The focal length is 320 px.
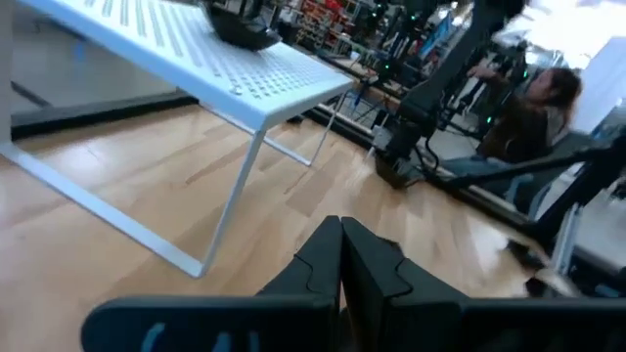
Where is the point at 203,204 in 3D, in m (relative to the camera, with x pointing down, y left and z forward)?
(0.027, 0.118, 0.336)

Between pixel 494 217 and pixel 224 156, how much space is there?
607 millimetres

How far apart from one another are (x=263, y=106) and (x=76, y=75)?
8.793ft

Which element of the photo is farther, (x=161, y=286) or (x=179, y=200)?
(x=179, y=200)

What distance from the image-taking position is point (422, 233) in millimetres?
499

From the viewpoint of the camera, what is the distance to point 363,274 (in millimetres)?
75

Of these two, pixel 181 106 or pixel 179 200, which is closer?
pixel 179 200

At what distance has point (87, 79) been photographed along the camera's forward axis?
2218 mm

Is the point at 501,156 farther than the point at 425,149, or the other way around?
the point at 501,156

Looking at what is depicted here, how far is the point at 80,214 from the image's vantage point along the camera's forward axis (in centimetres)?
25.9

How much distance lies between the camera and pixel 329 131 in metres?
0.73

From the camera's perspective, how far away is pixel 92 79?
224.4 cm

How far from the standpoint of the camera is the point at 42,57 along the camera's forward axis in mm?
2213

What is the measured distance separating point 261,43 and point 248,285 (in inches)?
9.28

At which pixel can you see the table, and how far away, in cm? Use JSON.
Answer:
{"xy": [235, 73], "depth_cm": 23.3}

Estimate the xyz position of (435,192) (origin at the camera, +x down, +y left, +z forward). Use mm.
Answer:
(28, -264, 692)

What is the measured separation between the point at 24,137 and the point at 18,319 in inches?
8.00

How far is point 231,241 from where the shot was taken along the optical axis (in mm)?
308
